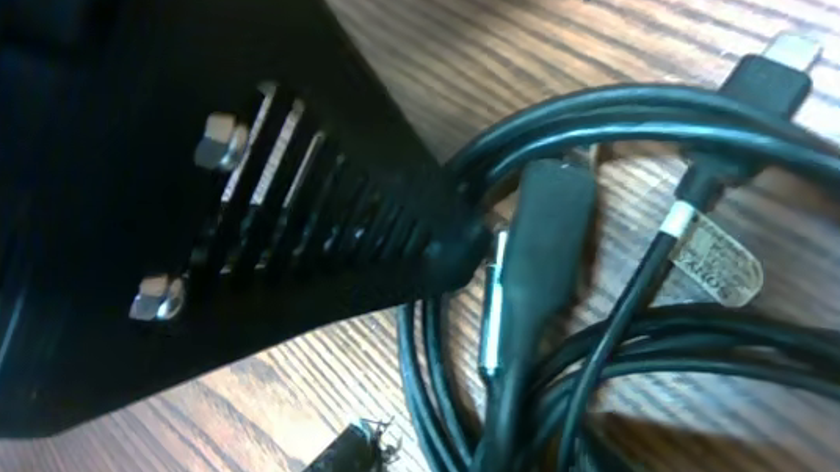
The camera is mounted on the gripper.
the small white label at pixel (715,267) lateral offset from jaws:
4.3 cm right
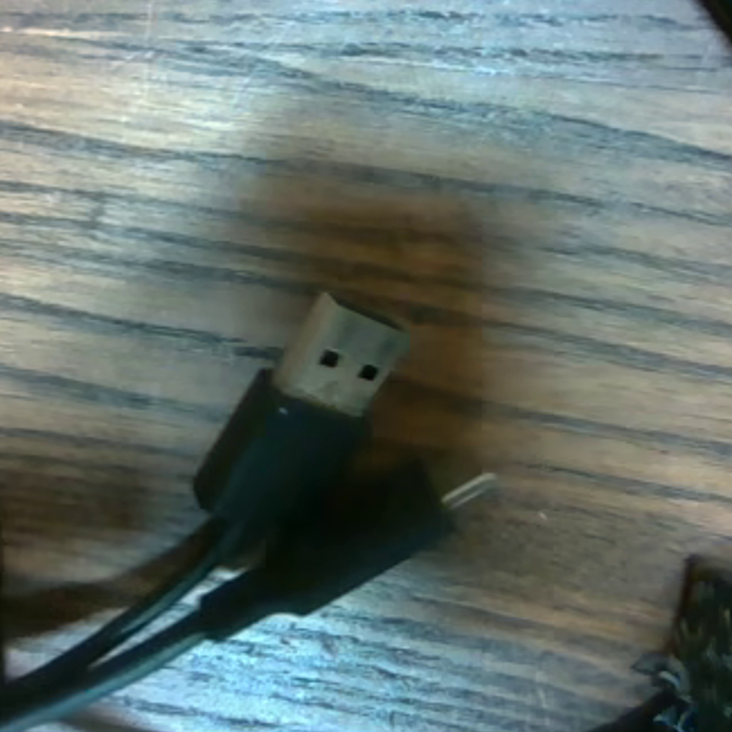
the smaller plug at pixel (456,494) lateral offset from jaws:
1.7 cm right
